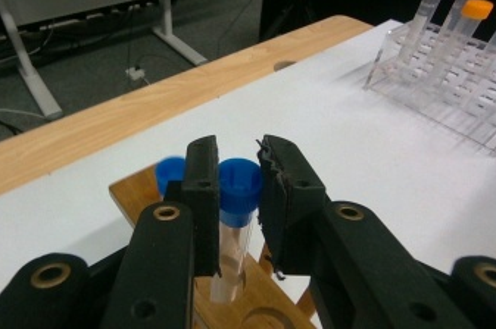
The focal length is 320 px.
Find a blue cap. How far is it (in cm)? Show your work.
Position in the image: (240, 171)
Edges: (240, 159), (240, 226)
Size in the image = 226 - 159 = 67 px
Physical size ≈ 2.0 cm
Depth = focal length × physical size / size in the image = 320 × 2.0 / 67 = 9.6 cm
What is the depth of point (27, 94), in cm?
142.1
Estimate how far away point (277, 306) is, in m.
0.129
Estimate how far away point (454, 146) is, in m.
0.330
